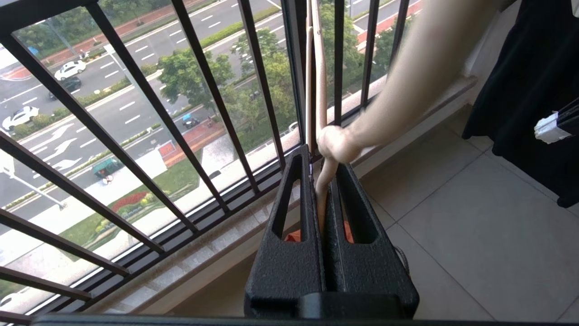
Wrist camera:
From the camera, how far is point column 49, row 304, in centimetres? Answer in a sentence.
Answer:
Point column 49, row 304 appears at a camera distance of 80.8 cm.
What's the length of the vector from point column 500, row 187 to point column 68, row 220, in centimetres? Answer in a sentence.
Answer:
A string stretched from point column 500, row 187 to point column 68, row 220 would measure 148.3 cm.
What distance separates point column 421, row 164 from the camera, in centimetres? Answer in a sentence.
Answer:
Point column 421, row 164 has a depth from the camera of 126.4 cm.
